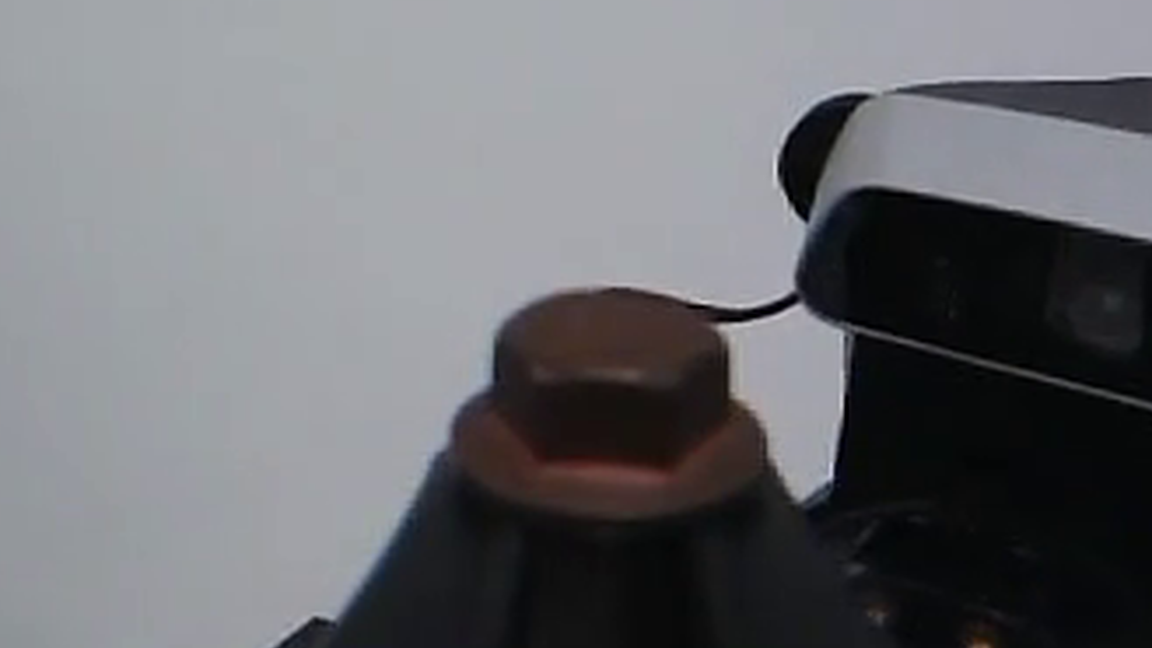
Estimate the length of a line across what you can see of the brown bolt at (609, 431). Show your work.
Physical size ≈ 1.3 cm
Edge pixels: (609, 292), (609, 520)
Size in the image = 520 - 292 = 228 px
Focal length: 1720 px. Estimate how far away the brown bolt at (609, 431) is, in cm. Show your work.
Depth = focal length · physical size / size in the image = 1720 · 1.3 / 228 = 9.8 cm
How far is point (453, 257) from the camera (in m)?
0.748
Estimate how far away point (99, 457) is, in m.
0.795
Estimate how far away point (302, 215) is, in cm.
75.1
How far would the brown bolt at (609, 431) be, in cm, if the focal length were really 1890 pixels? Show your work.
Depth = focal length · physical size / size in the image = 1890 · 1.3 / 228 = 10.8 cm
